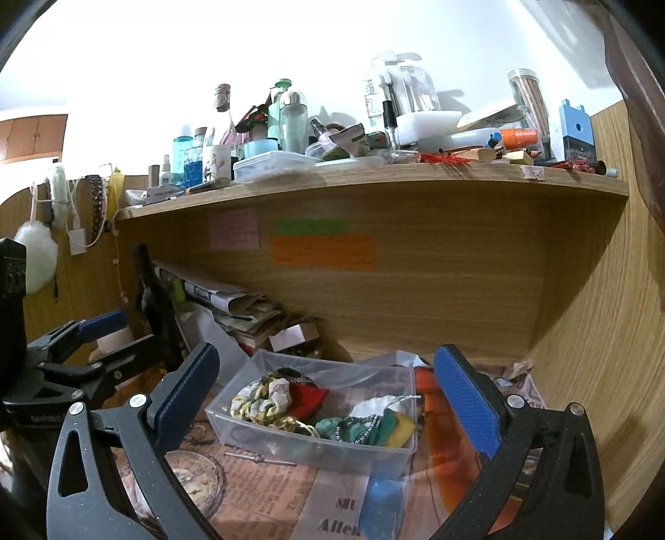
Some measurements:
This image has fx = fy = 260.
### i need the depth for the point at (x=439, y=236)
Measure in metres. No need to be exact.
That's 0.38 m.

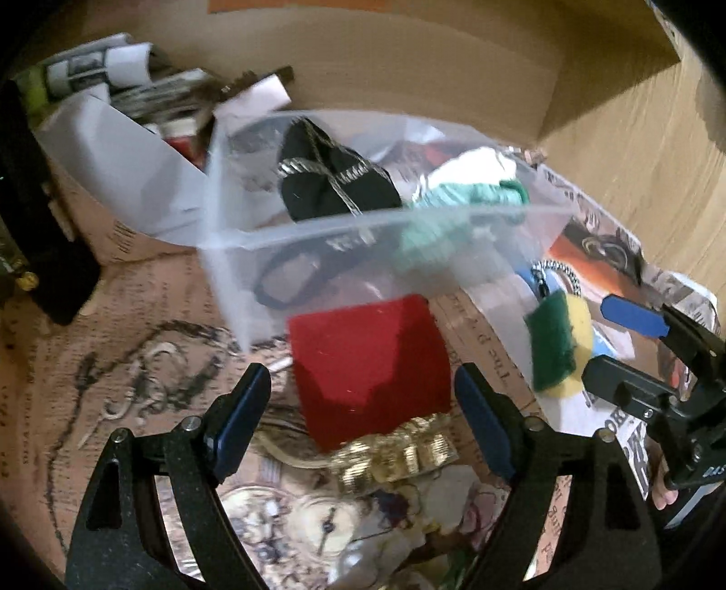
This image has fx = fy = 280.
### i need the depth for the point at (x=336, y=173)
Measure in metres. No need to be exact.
That's 0.16 m.

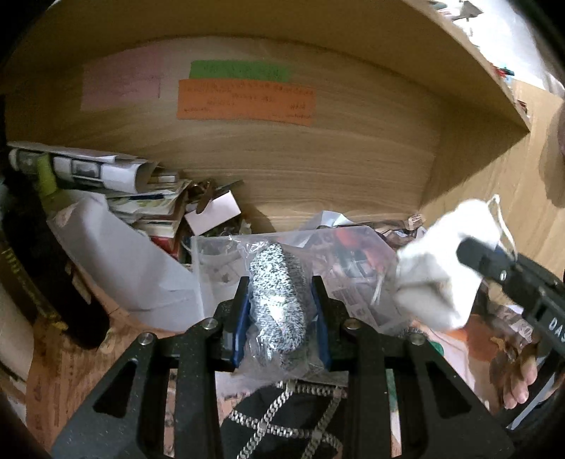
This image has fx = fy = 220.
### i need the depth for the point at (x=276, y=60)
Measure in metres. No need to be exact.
That's 0.24 m.

